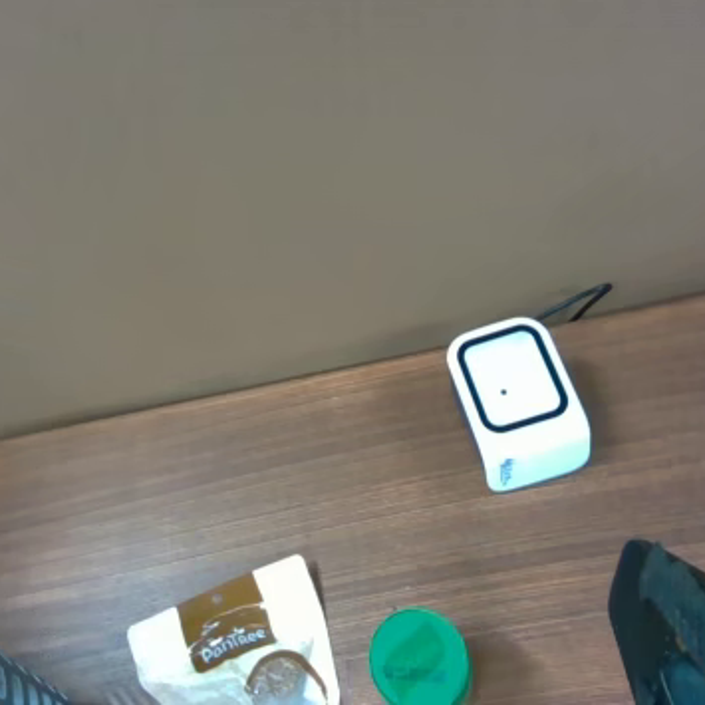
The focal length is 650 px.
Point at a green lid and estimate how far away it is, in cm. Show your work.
Location: (420, 656)
Edges: (368, 655), (469, 655)
Size in pixels = 469 - 368 = 101 px
True size ≈ 6.6 cm
Depth = focal length · true size / size in pixels = 650 · 6.6 / 101 = 42.5 cm
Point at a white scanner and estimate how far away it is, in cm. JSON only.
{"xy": [519, 404], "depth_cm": 52.9}
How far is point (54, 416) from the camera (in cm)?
74.5
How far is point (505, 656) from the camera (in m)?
0.486
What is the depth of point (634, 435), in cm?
55.9
